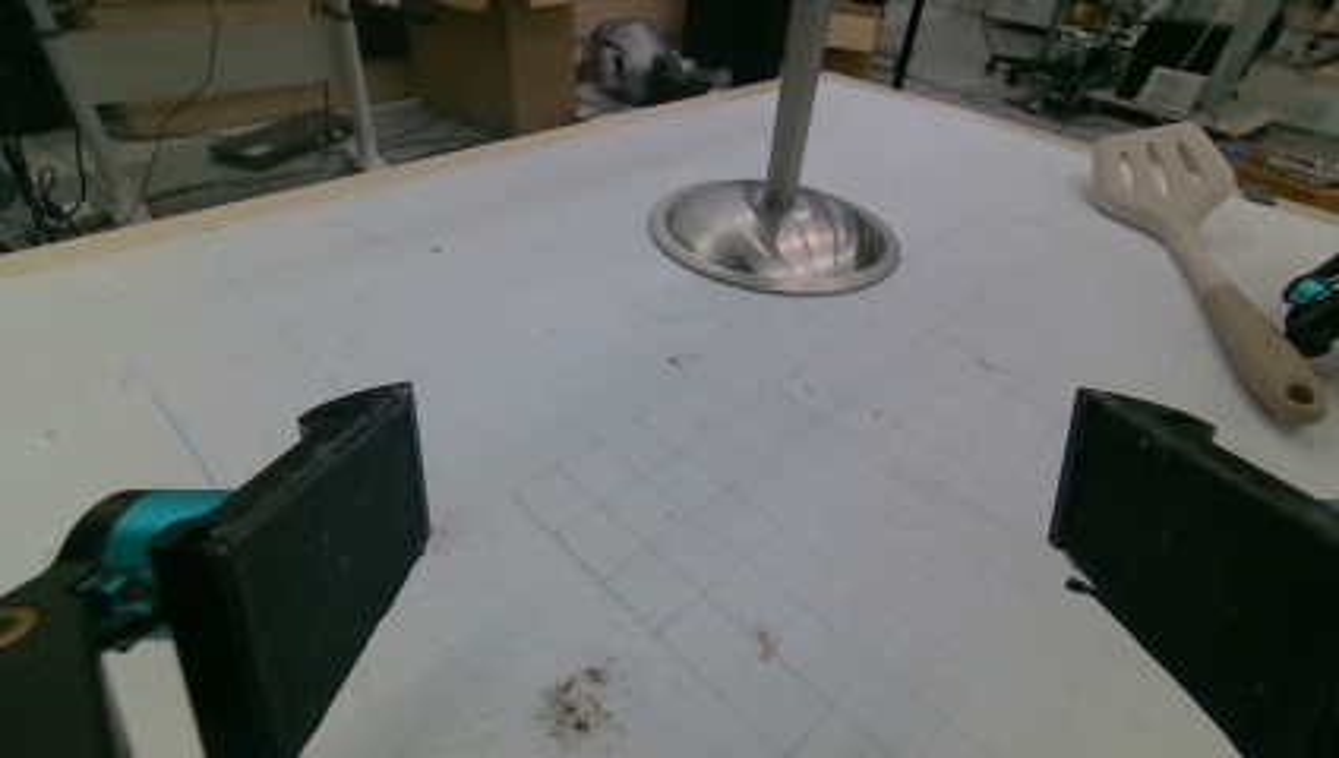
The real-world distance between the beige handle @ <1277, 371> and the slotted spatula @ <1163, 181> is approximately 0.223 m.
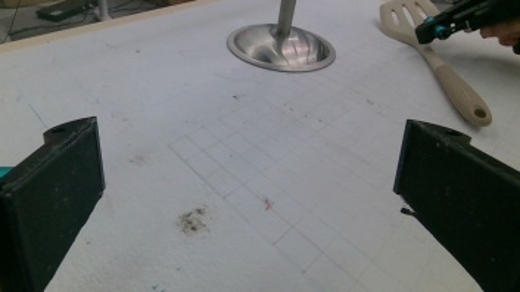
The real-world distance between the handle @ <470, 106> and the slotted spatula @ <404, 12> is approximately 0.261 m.
